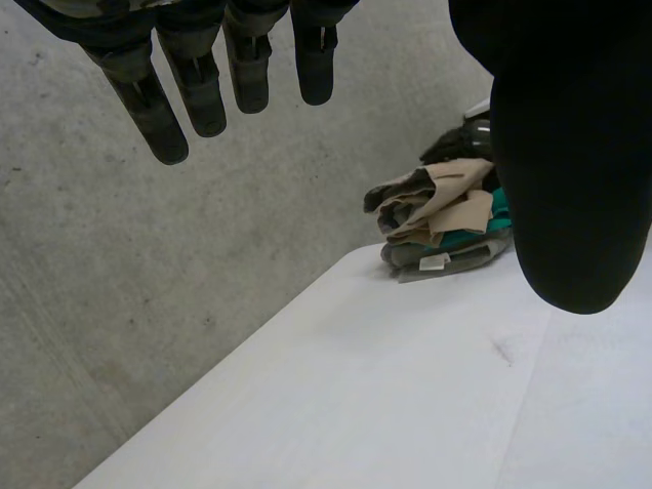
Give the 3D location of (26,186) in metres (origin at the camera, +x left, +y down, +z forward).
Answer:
(0.429, -0.084, 0.572)

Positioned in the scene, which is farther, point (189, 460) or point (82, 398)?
point (82, 398)

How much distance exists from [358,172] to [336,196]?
0.412 ft

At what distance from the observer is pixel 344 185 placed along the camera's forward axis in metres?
1.077

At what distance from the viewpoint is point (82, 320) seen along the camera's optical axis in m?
0.596

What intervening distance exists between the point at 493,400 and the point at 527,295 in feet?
0.587

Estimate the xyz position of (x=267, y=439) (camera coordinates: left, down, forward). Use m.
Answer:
(0.067, 0.222, 0.454)

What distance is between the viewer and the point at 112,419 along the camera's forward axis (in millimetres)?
604

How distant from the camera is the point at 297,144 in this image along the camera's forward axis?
3.195 feet

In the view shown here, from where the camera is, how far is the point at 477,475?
301 millimetres

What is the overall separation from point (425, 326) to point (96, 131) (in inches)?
23.45

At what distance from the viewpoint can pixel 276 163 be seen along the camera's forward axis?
36.06 inches

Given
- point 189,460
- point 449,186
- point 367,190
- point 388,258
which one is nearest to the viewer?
point 189,460

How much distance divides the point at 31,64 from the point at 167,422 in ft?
1.895

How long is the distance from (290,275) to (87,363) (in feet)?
1.392

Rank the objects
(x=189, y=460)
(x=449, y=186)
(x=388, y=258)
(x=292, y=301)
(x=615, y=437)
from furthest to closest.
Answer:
(x=292, y=301)
(x=388, y=258)
(x=449, y=186)
(x=189, y=460)
(x=615, y=437)

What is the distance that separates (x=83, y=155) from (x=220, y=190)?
0.245 m

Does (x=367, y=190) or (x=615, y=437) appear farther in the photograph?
(x=367, y=190)

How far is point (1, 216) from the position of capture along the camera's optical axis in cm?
54.7

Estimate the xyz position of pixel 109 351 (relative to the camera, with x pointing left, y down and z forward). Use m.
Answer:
(0.334, 0.164, 0.615)

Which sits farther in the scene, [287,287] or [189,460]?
[287,287]

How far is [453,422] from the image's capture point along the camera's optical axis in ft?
1.175

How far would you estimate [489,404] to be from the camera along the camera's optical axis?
0.360 m
